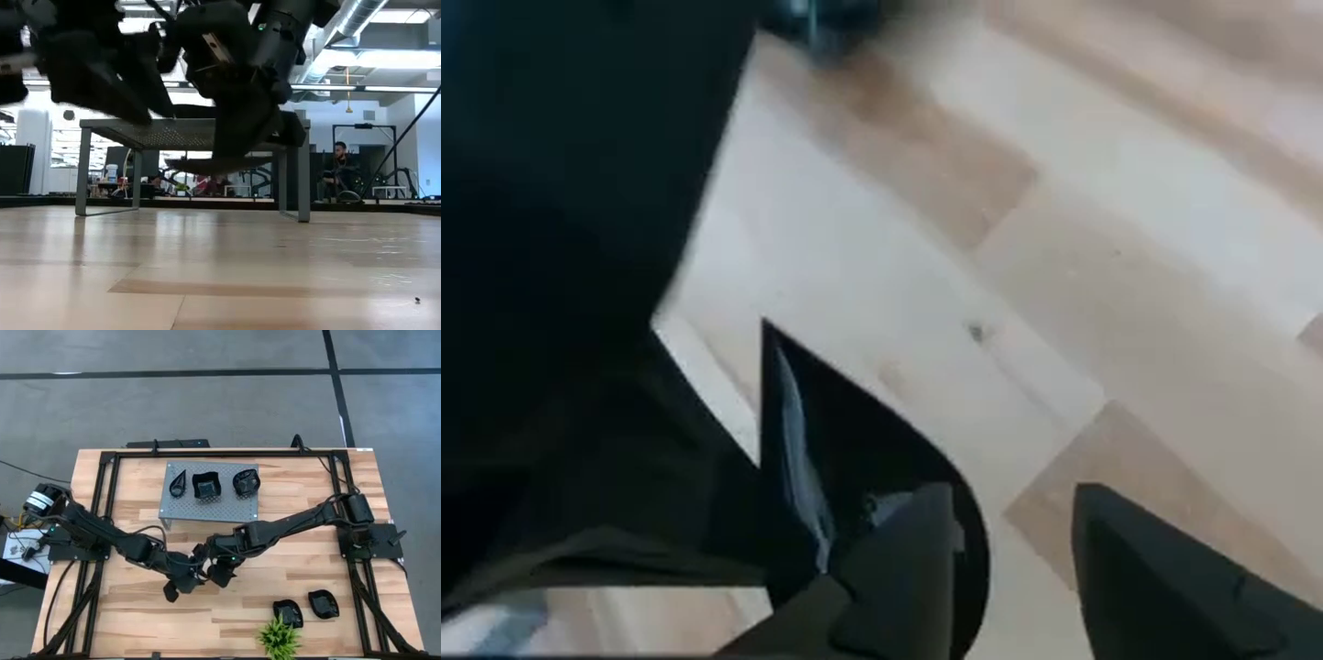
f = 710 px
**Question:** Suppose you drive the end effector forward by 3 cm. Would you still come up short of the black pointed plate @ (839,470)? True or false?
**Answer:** True

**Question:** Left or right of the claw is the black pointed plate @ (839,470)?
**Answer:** Left

